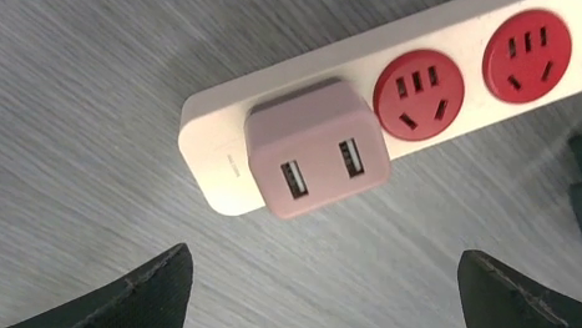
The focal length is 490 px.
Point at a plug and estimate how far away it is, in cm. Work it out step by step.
Pixel: (318, 152)
Edge pixels: (251, 171), (379, 126)
Size in pixels = sqrt((379 - 251)**2 + (171 - 126)**2) = 136 px
Physical size ~ 4.0 cm
Distance from the camera = focal length * physical size / size in pixels = 490 * 4.0 / 136 = 14.4 cm
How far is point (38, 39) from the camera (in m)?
0.181
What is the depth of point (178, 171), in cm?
21.9
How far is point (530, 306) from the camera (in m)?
0.099
